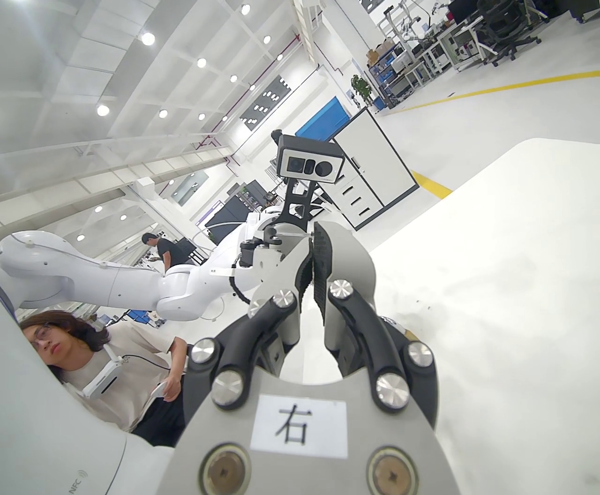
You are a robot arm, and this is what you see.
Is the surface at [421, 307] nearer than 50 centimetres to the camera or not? yes
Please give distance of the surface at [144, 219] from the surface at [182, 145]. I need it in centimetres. They're about 213.6 centimetres apart.
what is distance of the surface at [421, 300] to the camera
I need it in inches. Depth: 13.0 inches.
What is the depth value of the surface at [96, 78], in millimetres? Around 2733 millimetres.
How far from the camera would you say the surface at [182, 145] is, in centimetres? About 574.6 centimetres.
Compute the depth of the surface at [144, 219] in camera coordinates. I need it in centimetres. It's about 542.2 centimetres away.
